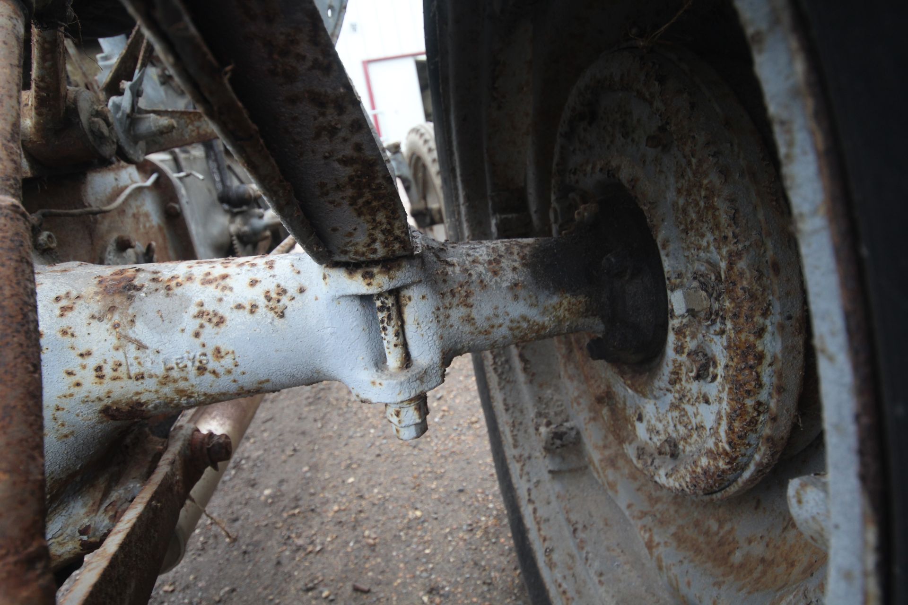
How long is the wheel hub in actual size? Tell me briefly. around 37.0 centimeters
